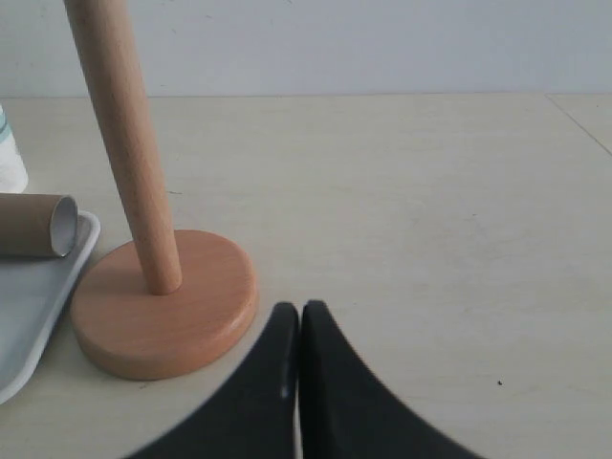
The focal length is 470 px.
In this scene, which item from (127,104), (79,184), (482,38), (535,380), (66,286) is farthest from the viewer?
(482,38)

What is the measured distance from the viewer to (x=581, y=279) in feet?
1.195

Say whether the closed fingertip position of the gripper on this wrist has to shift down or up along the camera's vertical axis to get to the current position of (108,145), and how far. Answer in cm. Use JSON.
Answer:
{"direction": "up", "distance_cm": 6.5}

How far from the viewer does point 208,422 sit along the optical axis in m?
0.067

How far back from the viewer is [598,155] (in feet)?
1.698

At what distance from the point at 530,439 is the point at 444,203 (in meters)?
0.229

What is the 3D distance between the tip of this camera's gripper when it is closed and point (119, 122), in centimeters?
16.8

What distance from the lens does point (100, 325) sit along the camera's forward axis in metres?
0.306

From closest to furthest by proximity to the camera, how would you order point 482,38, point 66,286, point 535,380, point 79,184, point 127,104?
point 127,104 → point 535,380 → point 66,286 → point 79,184 → point 482,38

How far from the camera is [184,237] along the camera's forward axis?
1.239ft

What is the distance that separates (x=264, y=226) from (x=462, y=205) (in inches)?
7.38

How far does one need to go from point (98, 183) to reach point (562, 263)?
0.435 metres

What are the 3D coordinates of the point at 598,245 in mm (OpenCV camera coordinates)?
(244, 30, 396)

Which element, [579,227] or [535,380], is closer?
[535,380]

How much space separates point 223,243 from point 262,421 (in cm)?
31.1

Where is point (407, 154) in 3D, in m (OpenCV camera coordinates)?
(0.115, -0.061, 0.527)

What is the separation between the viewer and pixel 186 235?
38.0cm

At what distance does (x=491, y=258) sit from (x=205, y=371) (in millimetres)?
239

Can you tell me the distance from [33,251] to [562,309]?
394 millimetres

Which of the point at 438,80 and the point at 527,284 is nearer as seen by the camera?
the point at 527,284

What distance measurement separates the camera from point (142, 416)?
27.8 centimetres

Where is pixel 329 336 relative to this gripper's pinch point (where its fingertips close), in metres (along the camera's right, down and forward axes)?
(0.006, -0.006, -0.023)

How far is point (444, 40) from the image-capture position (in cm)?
62.1

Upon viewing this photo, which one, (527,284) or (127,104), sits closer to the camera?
(127,104)

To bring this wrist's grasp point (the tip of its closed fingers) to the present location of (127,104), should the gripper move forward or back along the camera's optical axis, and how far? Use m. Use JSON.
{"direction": "forward", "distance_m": 0.113}

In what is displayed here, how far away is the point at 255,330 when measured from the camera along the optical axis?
0.329 m

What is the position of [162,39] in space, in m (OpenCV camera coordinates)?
(-0.185, -0.219, 0.615)
